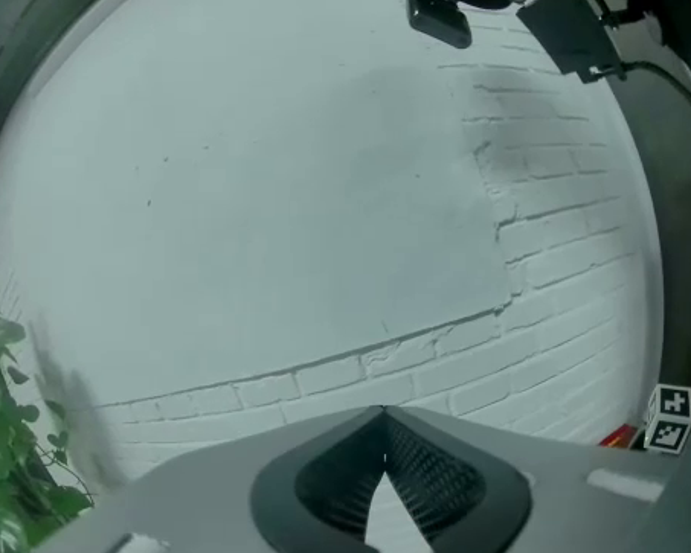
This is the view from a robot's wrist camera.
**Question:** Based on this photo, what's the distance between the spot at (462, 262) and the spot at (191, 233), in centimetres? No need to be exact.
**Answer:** ~48 centimetres

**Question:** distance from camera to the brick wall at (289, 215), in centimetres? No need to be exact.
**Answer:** ~37 centimetres

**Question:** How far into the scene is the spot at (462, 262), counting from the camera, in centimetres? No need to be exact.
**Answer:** ~32 centimetres

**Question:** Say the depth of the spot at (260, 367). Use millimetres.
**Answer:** ~383 millimetres

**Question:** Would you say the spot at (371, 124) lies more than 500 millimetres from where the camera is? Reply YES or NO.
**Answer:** NO

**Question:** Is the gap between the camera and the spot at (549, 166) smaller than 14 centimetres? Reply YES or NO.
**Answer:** NO

